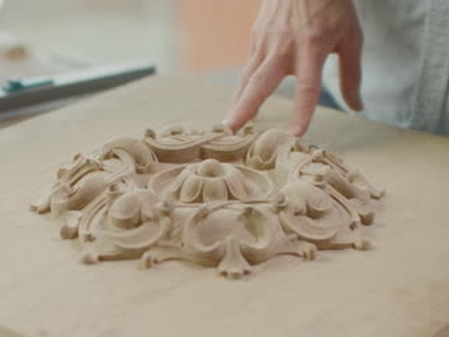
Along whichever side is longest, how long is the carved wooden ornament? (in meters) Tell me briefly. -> close to 0.290 m
